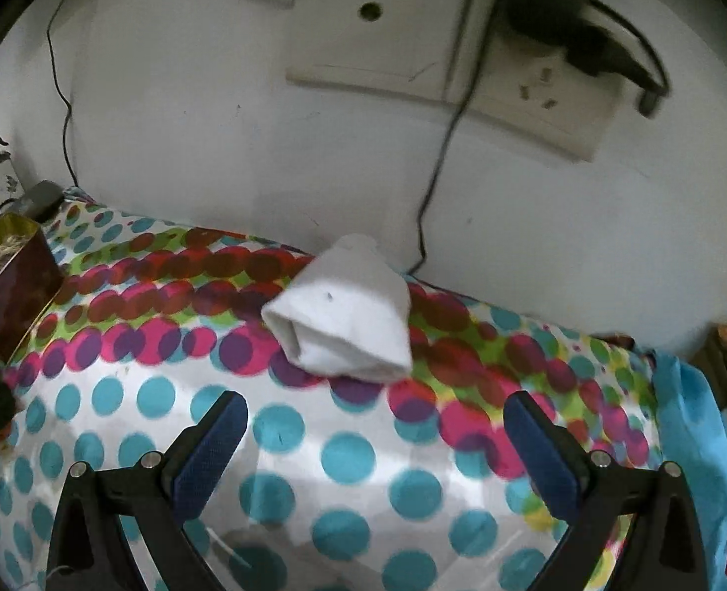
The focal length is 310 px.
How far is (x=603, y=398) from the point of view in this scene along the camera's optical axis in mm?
153

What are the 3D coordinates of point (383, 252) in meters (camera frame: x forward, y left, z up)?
(0.204, -0.013, 0.029)

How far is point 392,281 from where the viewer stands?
0.462ft

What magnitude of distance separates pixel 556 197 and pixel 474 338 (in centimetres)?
9.9

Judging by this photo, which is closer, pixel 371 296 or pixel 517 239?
pixel 371 296

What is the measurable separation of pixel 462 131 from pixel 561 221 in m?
0.080

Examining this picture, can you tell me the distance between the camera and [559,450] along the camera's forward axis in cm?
6.3

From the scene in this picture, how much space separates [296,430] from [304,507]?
1.45 inches

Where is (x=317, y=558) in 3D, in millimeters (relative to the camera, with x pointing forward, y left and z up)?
(89, 20, -106)

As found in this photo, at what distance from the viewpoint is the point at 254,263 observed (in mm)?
200

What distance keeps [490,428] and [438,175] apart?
139 mm

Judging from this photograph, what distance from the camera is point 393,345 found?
127 mm

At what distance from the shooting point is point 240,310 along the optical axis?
17.2cm

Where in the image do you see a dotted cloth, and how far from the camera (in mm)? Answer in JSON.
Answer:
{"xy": [326, 464], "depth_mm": 119}

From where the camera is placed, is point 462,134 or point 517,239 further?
point 517,239

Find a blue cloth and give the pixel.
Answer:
[694, 444]

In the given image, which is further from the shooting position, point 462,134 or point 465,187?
point 465,187

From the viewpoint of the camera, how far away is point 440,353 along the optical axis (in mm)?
168

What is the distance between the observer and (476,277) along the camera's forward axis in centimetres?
19.8
